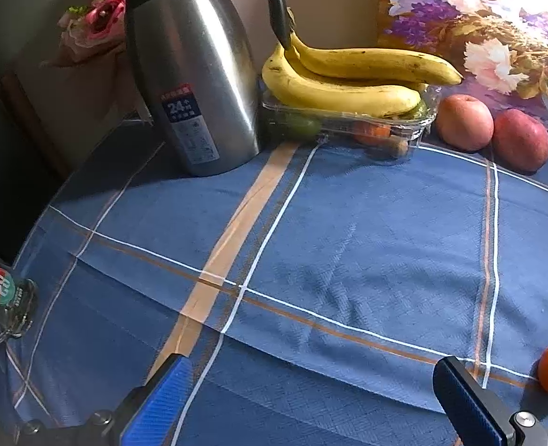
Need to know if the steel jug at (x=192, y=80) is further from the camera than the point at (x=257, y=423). yep
